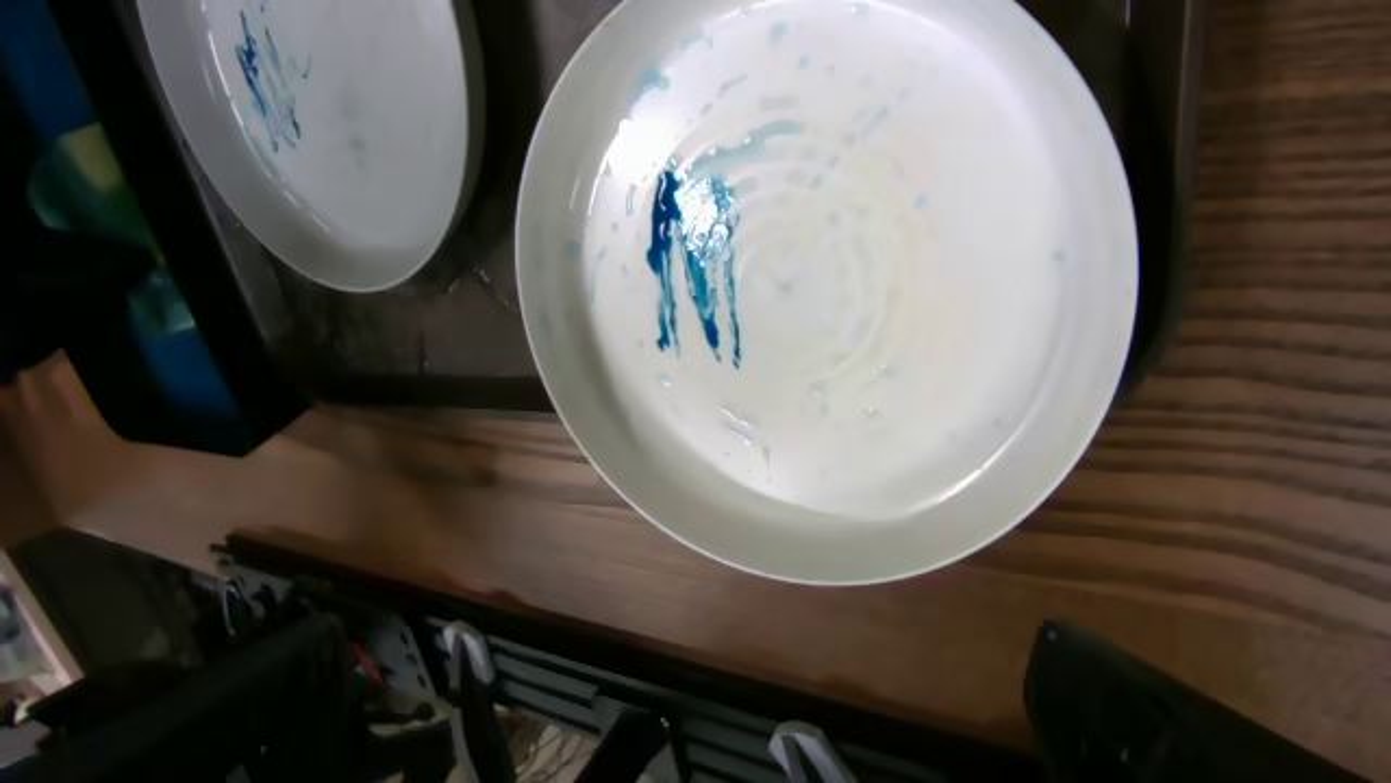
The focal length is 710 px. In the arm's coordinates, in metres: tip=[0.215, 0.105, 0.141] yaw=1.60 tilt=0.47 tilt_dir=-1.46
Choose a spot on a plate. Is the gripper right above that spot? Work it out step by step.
Plate: at (829, 264)
Spot straight below the gripper: (906, 318)
Gap right in the picture: about -0.026 m
Gap up in the picture: about 0.013 m
Picture right, in the arm's axes = (cos(yaw), sin(yaw)) = (cos(1.60), sin(1.60)) = (-0.029, 1.000)
Picture up, in the arm's axes = (-sin(yaw), cos(yaw)) = (-1.000, -0.029)
Move = gap right * picture right + gap up * picture up = -0.026 * (-0.029, 1.000) + 0.013 * (-1.000, -0.029) = (-0.012, -0.026) m
New position = tip + move = (0.215, 0.105) + (-0.012, -0.026) = (0.203, 0.079) m
Distance to move = sqrt((-0.012)^2 + (-0.026)^2) = 0.029 m
Lined up (within 0.02 m)? 0.029 >= 0.02, so no
